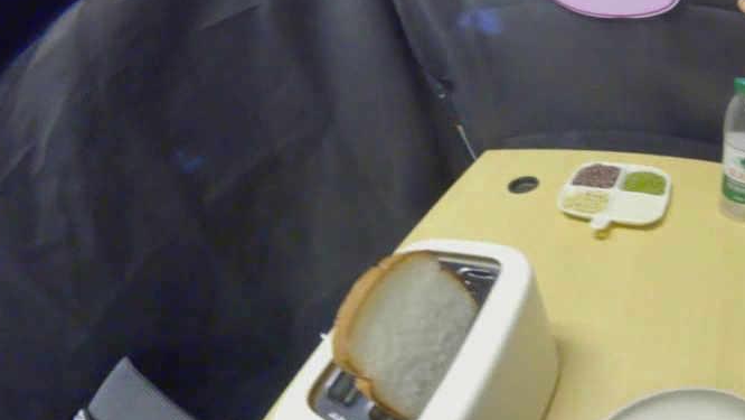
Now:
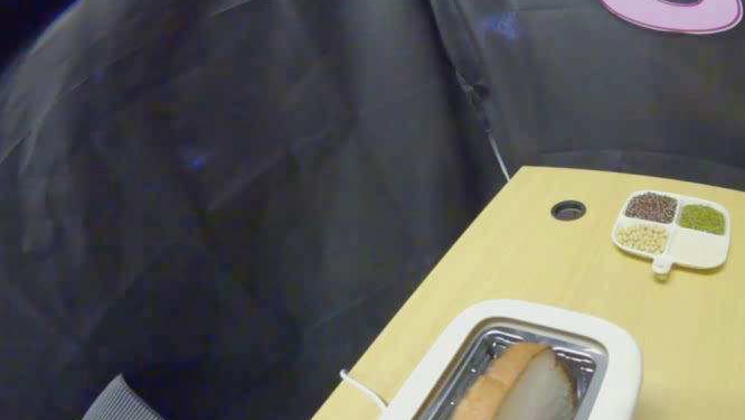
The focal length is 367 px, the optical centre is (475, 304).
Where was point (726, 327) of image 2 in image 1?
[662, 275]
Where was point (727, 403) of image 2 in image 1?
[662, 340]
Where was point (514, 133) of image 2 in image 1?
[476, 122]
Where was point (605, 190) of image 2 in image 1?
[558, 165]
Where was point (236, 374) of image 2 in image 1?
[234, 353]
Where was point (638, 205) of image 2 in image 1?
[584, 175]
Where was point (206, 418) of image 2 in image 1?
[207, 396]
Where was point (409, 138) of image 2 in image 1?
[381, 132]
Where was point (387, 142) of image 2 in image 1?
[361, 137]
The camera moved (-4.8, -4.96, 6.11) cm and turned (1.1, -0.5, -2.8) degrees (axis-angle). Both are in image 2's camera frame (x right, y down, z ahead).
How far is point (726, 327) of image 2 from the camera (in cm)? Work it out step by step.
Match in image 1: (662, 275)
Lens distortion: too large to triangulate
Depth: about 33.8 cm
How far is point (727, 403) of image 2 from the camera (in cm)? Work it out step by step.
Match in image 1: (662, 340)
Lens distortion: too large to triangulate
Depth: about 27.9 cm
